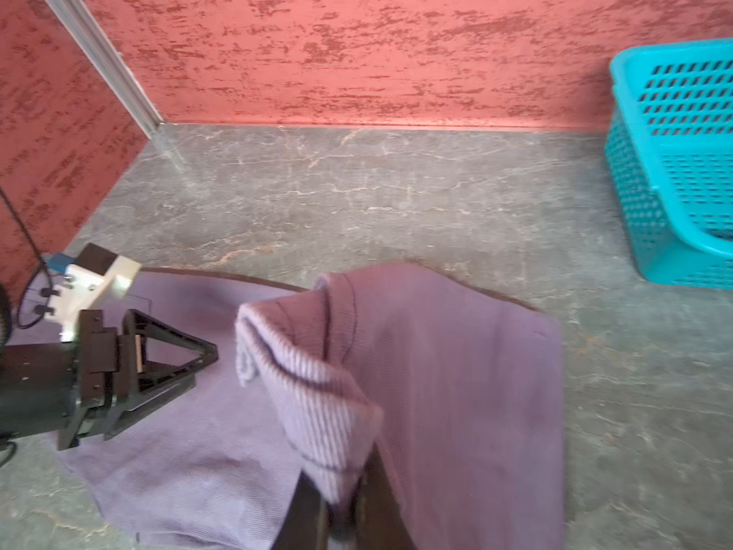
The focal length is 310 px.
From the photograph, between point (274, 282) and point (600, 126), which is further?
point (600, 126)

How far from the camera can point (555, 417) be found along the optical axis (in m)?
0.293

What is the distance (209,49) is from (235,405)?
0.540m

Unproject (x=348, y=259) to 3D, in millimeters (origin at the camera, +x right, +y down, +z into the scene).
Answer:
(-26, -20, 408)

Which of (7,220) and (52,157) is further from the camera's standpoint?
(52,157)

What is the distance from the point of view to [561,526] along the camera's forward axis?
26.4cm

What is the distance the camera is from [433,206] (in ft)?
1.427

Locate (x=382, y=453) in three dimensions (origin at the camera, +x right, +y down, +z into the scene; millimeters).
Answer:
(10, 121, 230)

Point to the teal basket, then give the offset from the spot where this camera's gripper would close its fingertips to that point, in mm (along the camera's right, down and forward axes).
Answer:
(701,157), offset (416, -184, 322)

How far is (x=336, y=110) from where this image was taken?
1.794 feet

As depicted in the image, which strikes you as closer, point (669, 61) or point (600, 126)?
point (669, 61)

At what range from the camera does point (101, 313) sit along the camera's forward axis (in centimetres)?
21.4

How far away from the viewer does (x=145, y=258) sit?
0.446 metres

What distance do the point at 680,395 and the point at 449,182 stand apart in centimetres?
31.0

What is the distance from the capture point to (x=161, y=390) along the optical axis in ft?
0.761

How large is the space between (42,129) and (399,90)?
0.610 metres

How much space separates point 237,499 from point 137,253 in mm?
373

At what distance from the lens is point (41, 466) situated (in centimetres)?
31.5
